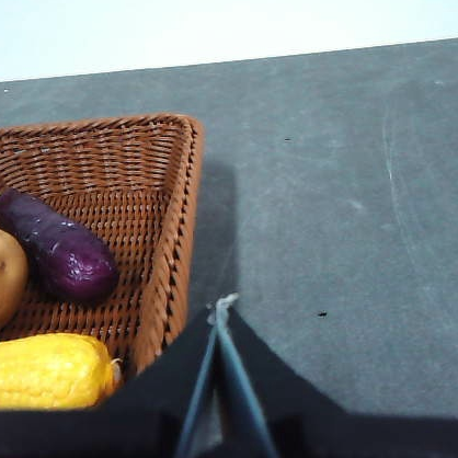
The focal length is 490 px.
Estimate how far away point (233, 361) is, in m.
0.098
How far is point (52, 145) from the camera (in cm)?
39.6
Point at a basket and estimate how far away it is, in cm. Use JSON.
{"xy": [123, 175], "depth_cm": 40.3}
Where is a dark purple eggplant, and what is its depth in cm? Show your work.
Position in the image: (72, 261)
Opposite edges: (32, 266), (76, 222)
Size in the image = √((76 − 32)² + (266 − 222)²) = 62 px
Actual size ≈ 3.5 cm
Depth = focal length × actual size / size in the image = 490 × 3.5 / 62 = 27.7 cm
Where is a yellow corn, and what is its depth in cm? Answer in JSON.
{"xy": [50, 370], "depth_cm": 20.5}
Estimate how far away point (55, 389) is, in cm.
20.1
